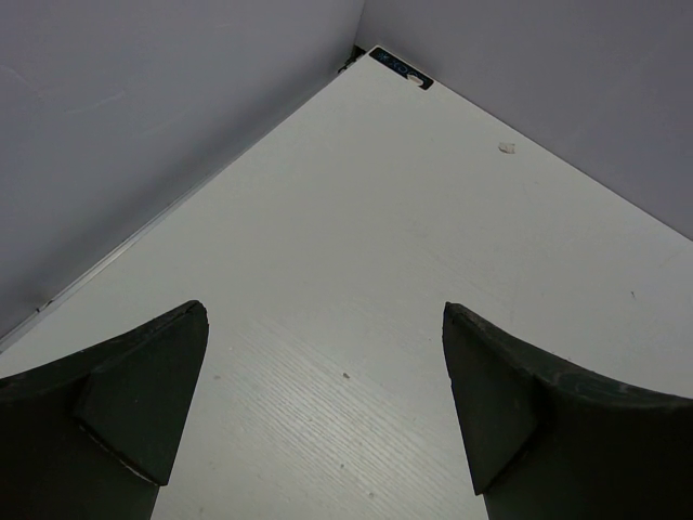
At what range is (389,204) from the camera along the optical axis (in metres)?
0.531

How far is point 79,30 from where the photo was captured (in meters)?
0.303

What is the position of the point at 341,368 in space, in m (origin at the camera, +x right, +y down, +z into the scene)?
(0.003, 0.102, 0.415)

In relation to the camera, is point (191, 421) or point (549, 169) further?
point (549, 169)

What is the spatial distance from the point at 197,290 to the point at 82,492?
354mm

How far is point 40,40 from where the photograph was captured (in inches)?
11.18

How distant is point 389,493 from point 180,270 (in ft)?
0.945

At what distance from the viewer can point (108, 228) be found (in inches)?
17.85

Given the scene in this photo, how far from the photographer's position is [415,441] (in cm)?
39.5

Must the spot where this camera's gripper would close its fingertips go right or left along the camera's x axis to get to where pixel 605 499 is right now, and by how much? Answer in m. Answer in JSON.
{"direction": "right", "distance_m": 0.044}

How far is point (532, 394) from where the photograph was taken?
7.9 cm

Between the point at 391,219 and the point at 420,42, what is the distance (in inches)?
13.02

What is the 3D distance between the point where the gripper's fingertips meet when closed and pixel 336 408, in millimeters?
272

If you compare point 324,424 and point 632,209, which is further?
point 632,209

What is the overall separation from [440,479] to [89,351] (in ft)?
1.204

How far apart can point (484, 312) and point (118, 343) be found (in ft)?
1.447

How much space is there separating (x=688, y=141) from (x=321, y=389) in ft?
1.889

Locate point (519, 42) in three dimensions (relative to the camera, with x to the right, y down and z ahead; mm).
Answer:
(252, -308, 586)

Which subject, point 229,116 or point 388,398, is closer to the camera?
point 388,398

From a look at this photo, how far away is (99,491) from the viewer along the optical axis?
0.085 meters

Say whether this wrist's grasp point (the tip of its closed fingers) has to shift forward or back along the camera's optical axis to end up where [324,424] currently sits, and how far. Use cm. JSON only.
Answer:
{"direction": "forward", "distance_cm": 23.6}

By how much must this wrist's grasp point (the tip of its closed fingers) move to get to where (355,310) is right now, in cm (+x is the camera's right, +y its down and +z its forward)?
(2.4, 3.2, 30.0)

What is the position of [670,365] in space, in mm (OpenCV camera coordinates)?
(399, 122, 504)

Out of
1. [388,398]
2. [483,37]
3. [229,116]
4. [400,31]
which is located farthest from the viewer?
[400,31]

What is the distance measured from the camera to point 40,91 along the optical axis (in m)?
0.304

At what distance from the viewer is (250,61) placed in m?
0.503

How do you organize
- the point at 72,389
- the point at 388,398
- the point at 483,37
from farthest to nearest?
the point at 483,37 → the point at 388,398 → the point at 72,389
